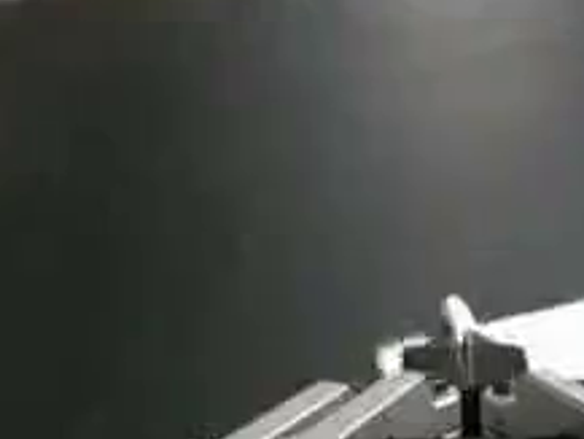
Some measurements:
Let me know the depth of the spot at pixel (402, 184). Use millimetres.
401 millimetres or so.

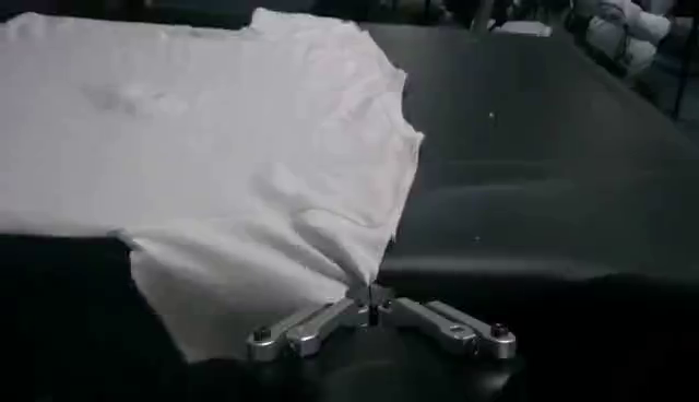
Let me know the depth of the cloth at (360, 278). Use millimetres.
253 millimetres or so.

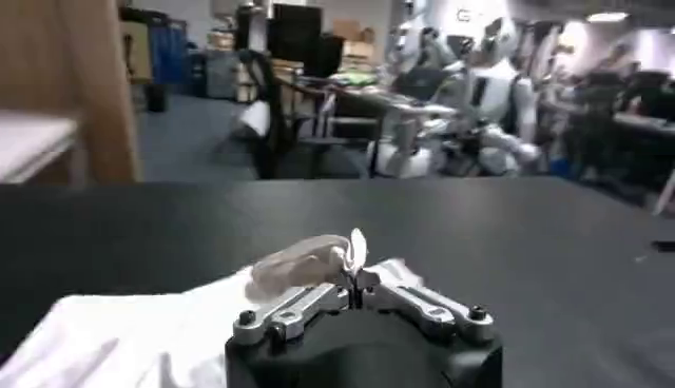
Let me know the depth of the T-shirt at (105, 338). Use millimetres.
275 millimetres or so.

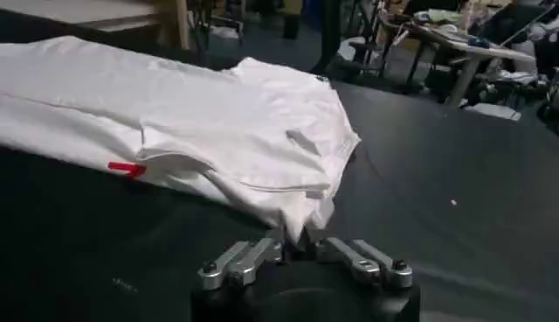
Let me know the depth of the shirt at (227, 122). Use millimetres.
361 millimetres or so.

